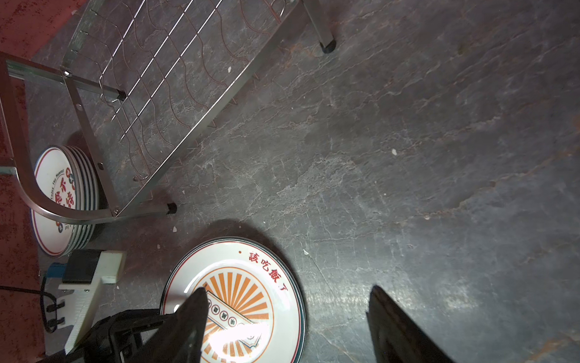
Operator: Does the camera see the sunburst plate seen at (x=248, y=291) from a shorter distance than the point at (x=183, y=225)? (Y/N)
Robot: Y
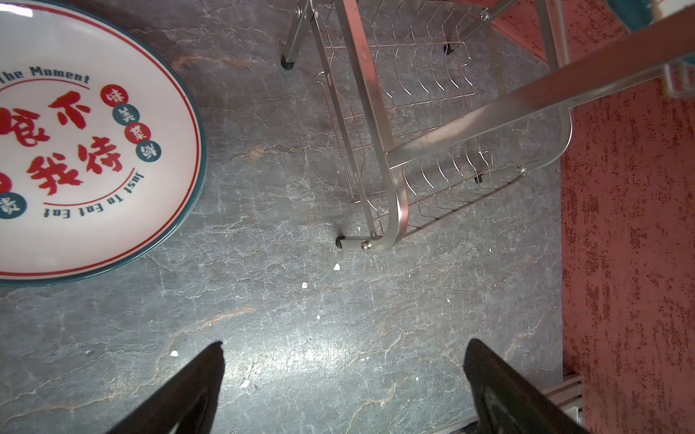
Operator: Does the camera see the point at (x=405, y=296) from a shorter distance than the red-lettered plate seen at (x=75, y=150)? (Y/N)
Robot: N
